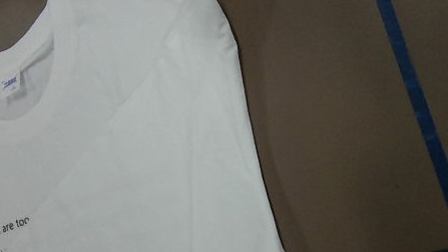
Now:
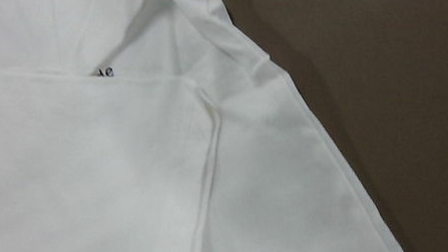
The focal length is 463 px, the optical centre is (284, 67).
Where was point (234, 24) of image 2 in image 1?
out of view
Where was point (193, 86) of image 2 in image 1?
out of view
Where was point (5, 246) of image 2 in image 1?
out of view
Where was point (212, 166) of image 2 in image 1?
out of view
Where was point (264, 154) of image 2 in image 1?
out of view
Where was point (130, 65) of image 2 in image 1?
out of view
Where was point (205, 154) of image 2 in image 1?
out of view
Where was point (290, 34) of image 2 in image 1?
out of view
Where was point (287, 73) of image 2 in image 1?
out of view
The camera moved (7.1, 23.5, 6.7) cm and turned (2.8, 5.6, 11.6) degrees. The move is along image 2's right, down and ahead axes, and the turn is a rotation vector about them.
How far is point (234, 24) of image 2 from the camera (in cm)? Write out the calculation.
Same point in image 1: out of view, so can't triangulate
Depth by eye ≈ 26.1 cm
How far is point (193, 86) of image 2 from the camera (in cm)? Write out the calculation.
Same point in image 1: out of view, so can't triangulate
Depth by eye ≈ 26.5 cm
